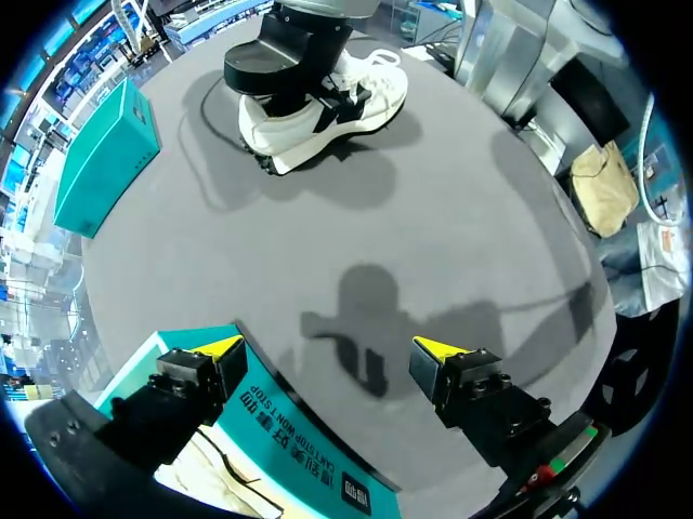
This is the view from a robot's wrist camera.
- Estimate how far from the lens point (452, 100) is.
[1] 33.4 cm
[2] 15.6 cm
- [1] 33.4 cm
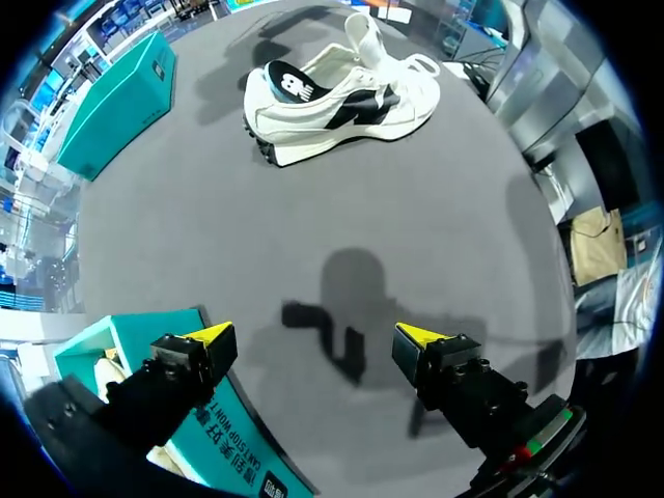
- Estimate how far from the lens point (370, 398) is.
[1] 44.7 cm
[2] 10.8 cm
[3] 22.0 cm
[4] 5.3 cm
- [3] 22.0 cm
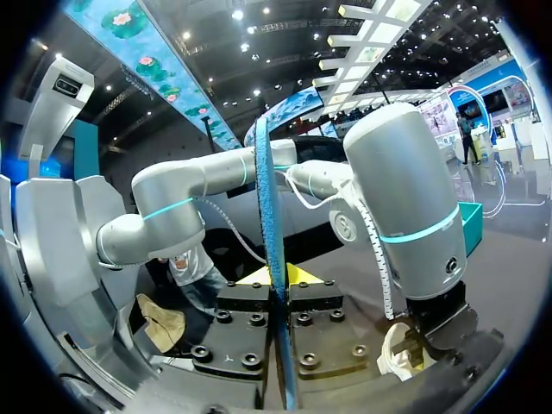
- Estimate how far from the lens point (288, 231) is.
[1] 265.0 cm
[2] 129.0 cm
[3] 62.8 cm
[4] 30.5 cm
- [1] 265.0 cm
